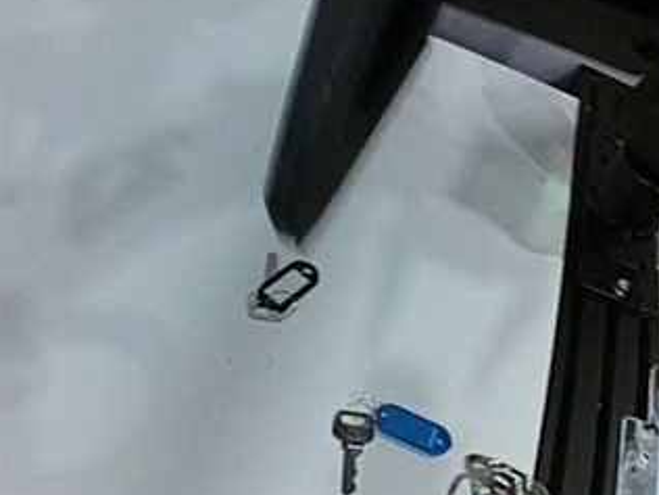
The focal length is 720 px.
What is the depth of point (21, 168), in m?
0.456
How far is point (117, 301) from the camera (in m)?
0.415
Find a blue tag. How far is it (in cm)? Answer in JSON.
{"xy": [403, 427], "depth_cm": 41.2}
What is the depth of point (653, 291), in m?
0.530
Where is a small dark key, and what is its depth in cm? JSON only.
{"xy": [351, 427], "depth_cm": 40.5}
